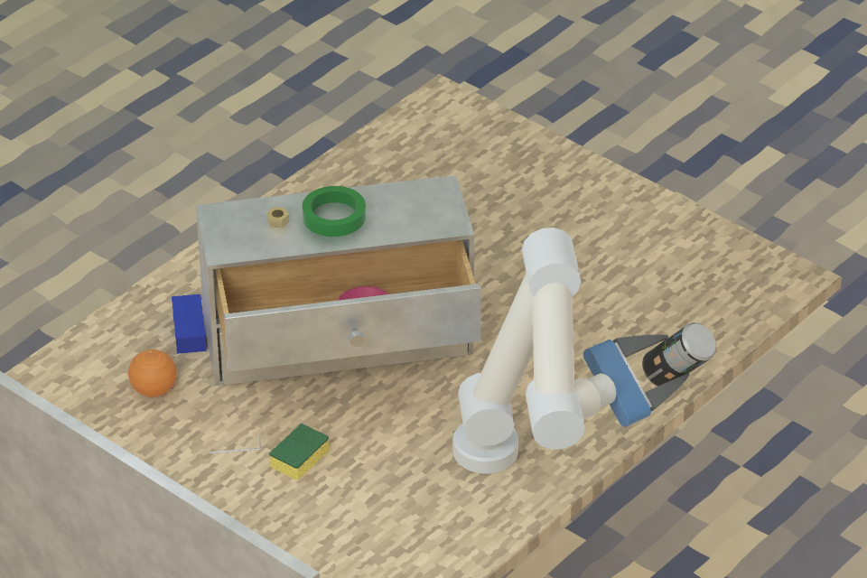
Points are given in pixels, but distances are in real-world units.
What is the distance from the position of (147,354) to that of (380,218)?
1.479ft

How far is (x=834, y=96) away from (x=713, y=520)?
144.6 cm

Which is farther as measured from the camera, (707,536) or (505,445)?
(707,536)

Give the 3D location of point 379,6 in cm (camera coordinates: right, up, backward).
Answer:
(-13.0, 68.0, -719.4)

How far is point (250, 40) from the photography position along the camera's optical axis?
7.089 metres

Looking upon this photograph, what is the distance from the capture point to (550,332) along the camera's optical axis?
4.609 metres

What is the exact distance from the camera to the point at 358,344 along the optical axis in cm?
482.1

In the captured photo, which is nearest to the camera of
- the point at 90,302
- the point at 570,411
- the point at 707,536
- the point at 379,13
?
the point at 570,411

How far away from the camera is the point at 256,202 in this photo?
498.3 centimetres

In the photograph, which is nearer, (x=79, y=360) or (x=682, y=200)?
(x=79, y=360)

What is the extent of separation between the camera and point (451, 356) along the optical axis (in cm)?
506.3

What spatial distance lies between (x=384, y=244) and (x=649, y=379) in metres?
0.489

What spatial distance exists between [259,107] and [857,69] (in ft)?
4.598

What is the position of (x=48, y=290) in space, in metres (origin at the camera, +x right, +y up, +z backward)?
(-0.824, -0.003, -6.387)

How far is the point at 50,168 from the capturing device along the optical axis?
6712 millimetres

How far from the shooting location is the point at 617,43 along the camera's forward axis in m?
7.073

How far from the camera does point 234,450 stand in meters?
4.900

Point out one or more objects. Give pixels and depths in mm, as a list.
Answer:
- sponge [299,452]: 4854 mm
